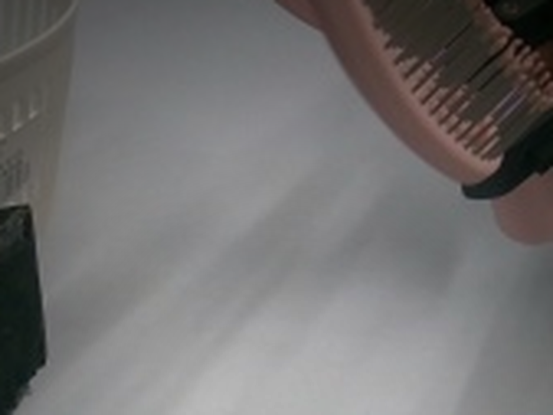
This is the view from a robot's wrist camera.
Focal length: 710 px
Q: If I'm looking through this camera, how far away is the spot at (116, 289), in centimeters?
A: roughly 28.2 cm
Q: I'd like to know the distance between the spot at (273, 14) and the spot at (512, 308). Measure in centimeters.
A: roughly 27.5 cm
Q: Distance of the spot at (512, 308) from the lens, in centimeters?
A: roughly 32.9 cm
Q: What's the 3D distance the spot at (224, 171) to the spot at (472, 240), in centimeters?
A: roughly 13.1 cm
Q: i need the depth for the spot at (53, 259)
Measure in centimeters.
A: roughly 28.5 cm
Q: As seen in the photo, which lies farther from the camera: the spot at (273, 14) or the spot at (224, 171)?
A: the spot at (273, 14)
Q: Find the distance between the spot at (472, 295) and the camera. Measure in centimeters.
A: roughly 32.9 cm
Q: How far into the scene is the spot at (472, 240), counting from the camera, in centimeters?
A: roughly 36.0 cm
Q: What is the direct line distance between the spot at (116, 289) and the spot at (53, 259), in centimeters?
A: roughly 2.8 cm
